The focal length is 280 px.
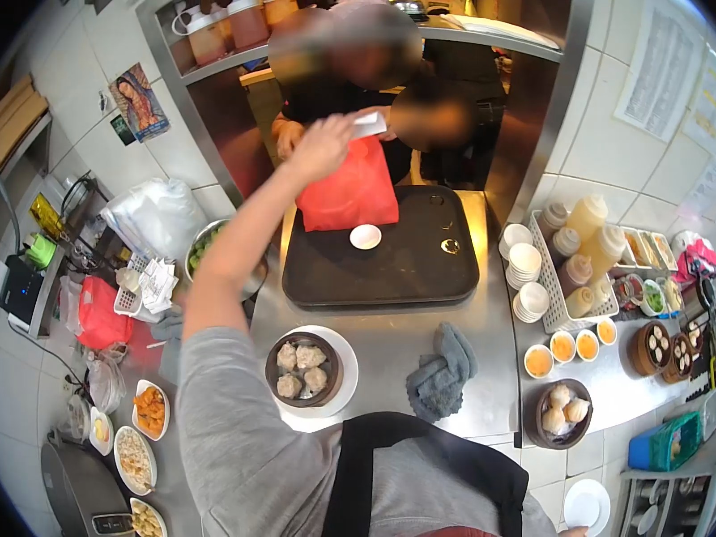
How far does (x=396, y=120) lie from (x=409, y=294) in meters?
0.462

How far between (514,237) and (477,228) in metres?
0.109

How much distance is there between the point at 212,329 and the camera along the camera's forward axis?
0.218 metres

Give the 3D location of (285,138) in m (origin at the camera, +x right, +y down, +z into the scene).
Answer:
(-0.183, -0.323, 0.615)

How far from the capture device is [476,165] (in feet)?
5.551

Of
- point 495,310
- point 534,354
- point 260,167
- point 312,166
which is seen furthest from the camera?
point 260,167

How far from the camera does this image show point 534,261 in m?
0.498

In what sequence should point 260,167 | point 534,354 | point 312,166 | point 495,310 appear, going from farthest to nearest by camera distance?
point 260,167 → point 495,310 → point 534,354 → point 312,166

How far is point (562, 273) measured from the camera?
43.8 centimetres

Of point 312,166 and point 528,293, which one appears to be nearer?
point 312,166

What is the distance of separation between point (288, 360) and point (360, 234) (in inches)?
13.38

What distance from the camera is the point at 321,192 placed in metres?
0.600

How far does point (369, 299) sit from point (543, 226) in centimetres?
42.2

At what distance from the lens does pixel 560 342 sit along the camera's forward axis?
466mm

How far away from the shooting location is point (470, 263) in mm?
602

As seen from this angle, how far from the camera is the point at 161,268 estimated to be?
0.555 meters

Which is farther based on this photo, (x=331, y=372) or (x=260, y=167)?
(x=260, y=167)

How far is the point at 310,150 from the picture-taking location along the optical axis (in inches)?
15.51

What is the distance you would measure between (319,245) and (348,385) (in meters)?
0.342

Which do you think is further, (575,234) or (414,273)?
(414,273)

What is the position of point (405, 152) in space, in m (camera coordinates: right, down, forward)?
(0.168, -0.422, 0.928)

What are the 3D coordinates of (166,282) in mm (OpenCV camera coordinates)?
(-458, 29, 541)

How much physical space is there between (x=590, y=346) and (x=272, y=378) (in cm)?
68.8
